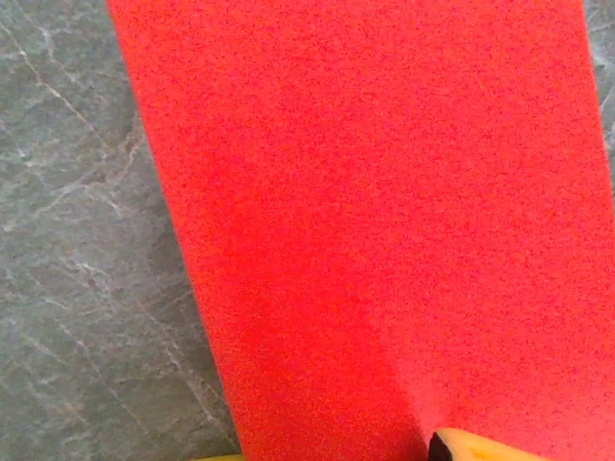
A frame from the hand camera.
* **the red sheet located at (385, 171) relative to gripper:** 0.009 meters right, 0.053 meters up, 0.017 meters forward
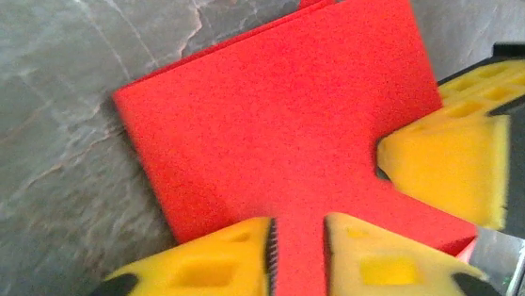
* **the red paper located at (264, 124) relative to gripper:** 0.010 meters left, 0.024 meters up, 0.013 meters forward
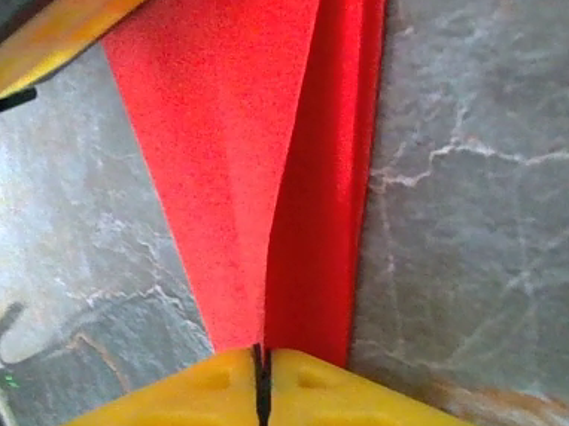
* **the bowed red sheet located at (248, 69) relative to gripper:** 0.003 meters left, 0.046 meters up, 0.018 meters forward
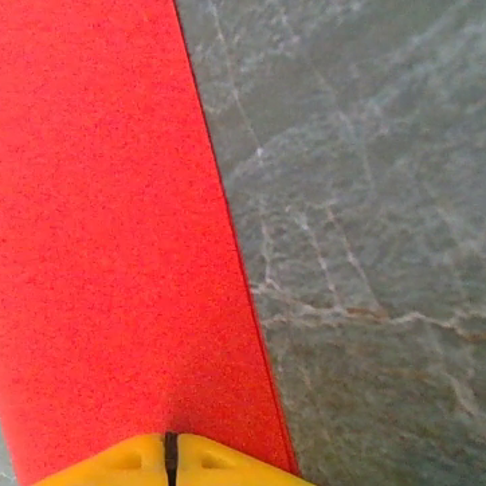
* **the red paper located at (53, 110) relative to gripper:** 0.023 meters left, 0.056 meters up, 0.027 meters forward
